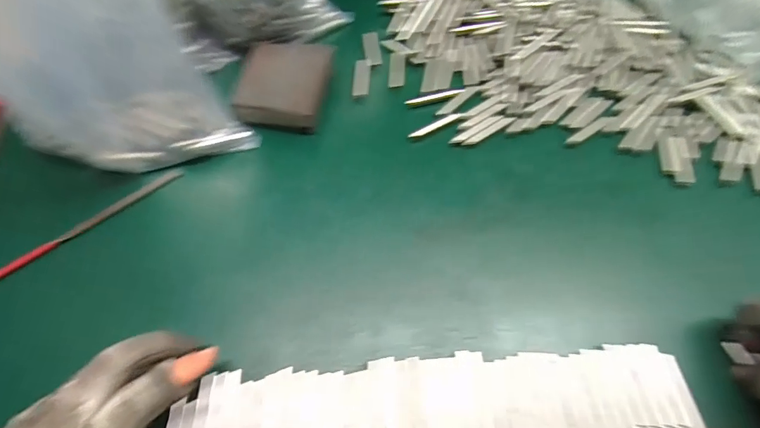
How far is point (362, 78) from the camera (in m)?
0.386
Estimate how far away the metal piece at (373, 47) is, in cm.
40.9
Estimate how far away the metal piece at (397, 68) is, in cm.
39.3
